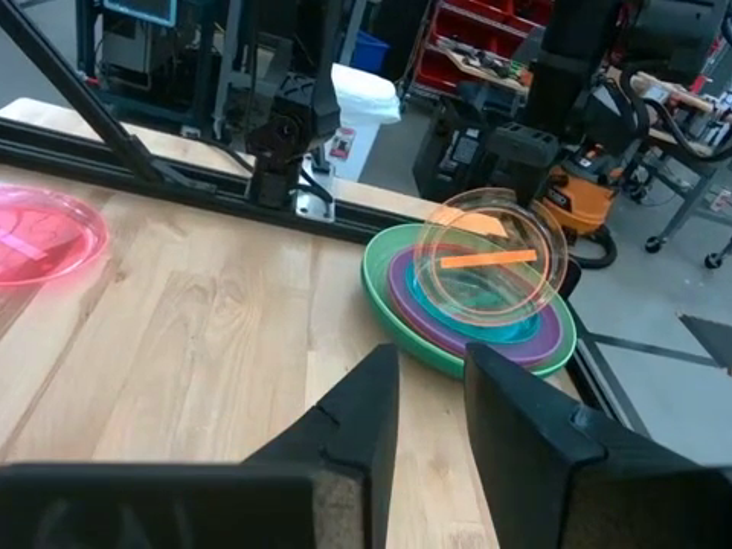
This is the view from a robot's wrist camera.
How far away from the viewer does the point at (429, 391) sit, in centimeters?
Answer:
About 46.4 cm
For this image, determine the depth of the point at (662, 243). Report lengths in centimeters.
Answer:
About 338.9 cm
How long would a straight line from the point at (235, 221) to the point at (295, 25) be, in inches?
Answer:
About 9.1 in
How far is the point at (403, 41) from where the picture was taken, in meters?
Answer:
About 3.889 m
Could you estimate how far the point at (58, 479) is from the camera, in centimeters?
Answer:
About 3.5 cm
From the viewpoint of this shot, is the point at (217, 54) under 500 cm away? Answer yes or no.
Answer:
Yes
